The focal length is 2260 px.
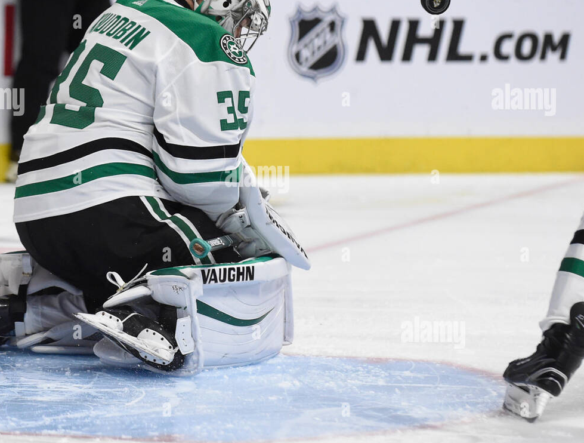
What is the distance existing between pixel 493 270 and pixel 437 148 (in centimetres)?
582

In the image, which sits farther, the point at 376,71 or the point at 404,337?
the point at 376,71

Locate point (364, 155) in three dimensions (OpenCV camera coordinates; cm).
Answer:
(42, -39, 1322)

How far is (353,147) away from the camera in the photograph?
43.2 ft

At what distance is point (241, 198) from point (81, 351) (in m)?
0.53

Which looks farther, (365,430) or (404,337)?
(404,337)

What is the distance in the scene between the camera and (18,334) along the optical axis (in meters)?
5.32

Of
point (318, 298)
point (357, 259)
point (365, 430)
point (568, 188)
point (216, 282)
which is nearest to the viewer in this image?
point (365, 430)

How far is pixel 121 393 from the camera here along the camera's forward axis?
454 centimetres

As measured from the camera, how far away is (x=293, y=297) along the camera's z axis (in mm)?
6639

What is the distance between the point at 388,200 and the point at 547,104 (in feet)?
8.99

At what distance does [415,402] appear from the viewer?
4.45 m

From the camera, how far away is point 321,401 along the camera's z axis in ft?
14.6

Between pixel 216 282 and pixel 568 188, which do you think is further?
pixel 568 188

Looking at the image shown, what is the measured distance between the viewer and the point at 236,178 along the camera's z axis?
4983 mm

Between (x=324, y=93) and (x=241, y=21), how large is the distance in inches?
302

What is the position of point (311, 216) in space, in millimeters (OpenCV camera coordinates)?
(84, -22, 9948)

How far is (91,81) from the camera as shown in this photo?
5.02 meters

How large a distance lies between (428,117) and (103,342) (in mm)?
8487

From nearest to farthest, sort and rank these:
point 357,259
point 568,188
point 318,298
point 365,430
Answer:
point 365,430
point 318,298
point 357,259
point 568,188

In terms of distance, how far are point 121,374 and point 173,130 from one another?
54cm

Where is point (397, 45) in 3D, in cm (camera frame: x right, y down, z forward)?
(61, -102, 1314)

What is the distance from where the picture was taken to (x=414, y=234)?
9.10 metres
